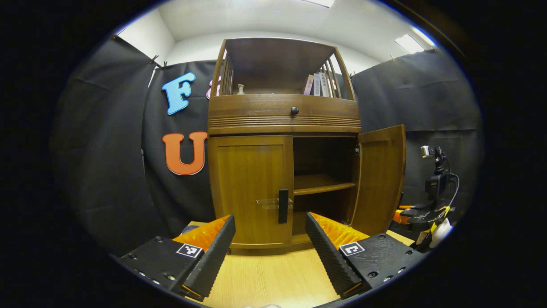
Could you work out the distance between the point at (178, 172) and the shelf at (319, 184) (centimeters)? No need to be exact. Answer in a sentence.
In the real scene, the point at (178, 172) and the shelf at (319, 184) are separated by 80 centimetres, point to point.
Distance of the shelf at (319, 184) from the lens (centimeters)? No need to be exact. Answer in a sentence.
The range from the camera to the shelf at (319, 184) is 52 centimetres.
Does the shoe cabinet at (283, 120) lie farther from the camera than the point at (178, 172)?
No.
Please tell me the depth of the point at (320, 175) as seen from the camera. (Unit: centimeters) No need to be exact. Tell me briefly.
The point at (320, 175) sits 68 centimetres from the camera.
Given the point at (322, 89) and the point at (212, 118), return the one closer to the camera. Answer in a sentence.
Depth-wise, of the point at (322, 89) and the point at (212, 118), the nearer is the point at (212, 118).
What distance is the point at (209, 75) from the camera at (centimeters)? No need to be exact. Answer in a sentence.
The camera is separated from the point at (209, 75) by 77 centimetres.
